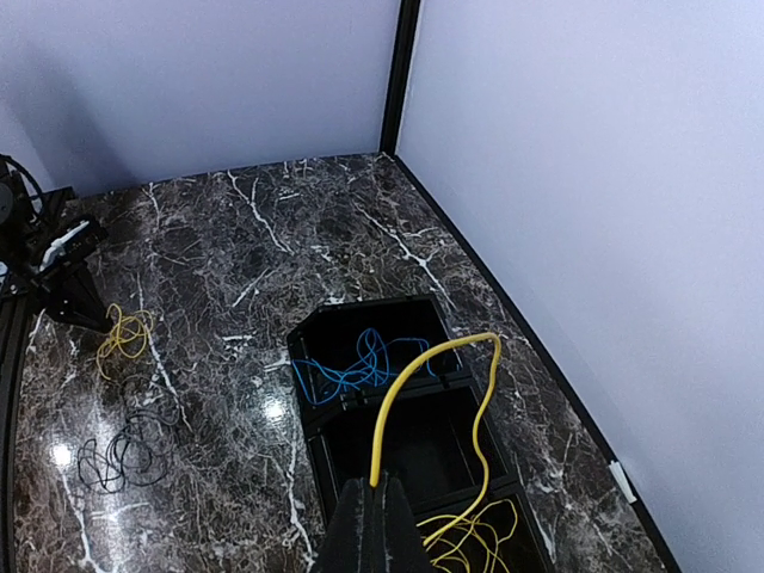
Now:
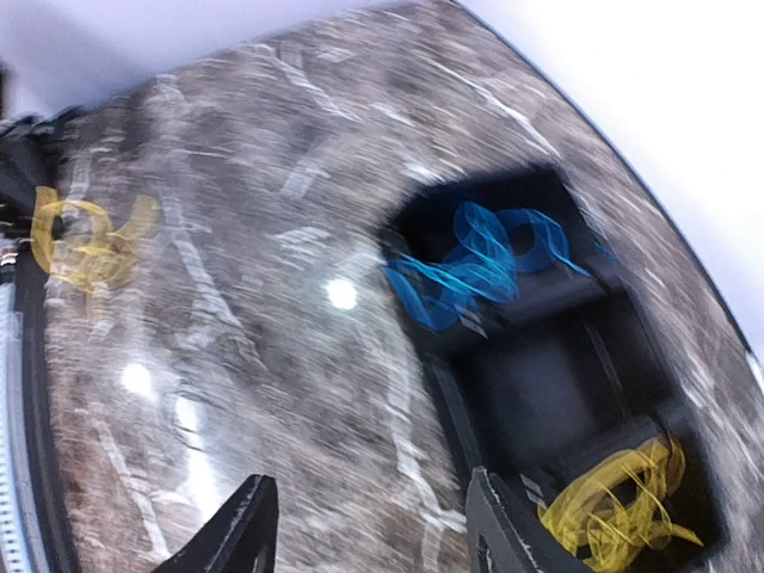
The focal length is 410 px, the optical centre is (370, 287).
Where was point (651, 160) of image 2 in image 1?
[527, 300]
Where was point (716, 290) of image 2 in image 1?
[578, 404]
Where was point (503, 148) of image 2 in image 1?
[401, 287]
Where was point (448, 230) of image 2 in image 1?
[344, 347]
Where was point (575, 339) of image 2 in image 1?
[436, 436]
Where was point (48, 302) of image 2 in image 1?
[29, 348]
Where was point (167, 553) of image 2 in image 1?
[94, 562]
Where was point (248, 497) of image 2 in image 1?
on the gripper
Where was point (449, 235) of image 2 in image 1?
[345, 351]
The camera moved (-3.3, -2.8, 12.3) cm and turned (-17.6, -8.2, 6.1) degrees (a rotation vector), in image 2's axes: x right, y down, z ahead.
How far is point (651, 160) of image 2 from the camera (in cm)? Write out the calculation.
Same point in image 1: (527, 300)
Lens distortion: too large to triangulate
Depth by eye ≈ 40.2 cm
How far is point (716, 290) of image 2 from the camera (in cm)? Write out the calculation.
Same point in image 1: (578, 404)
Lens distortion: too large to triangulate
Depth by eye ≈ 35.8 cm
